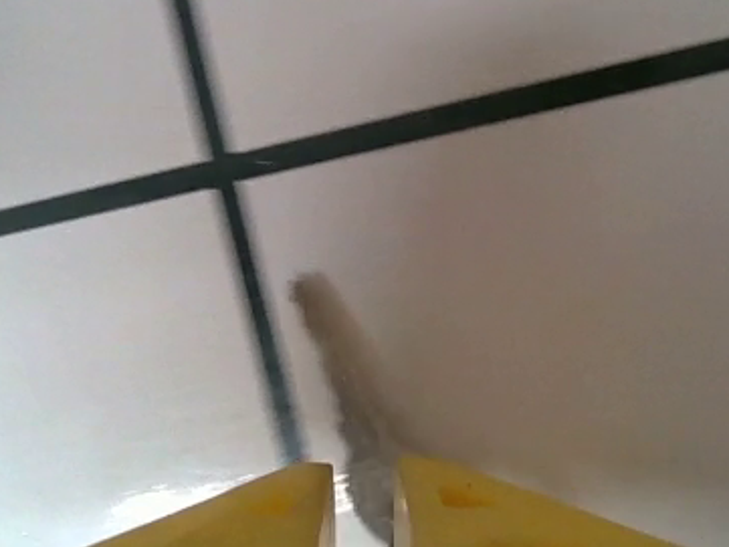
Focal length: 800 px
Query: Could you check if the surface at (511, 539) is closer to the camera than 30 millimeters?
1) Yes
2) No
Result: 2
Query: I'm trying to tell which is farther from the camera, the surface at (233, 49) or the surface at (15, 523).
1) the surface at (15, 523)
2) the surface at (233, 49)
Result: 1
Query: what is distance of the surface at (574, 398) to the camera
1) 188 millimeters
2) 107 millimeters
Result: 2
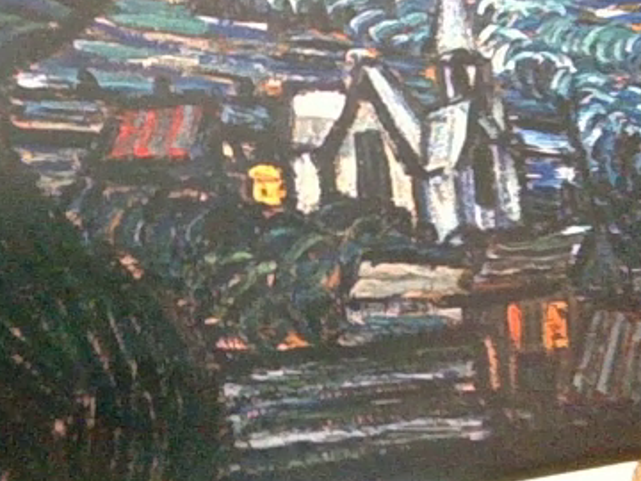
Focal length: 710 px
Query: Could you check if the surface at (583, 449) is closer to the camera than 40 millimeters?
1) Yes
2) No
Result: 2
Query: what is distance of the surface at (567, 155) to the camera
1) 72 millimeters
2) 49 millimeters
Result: 1
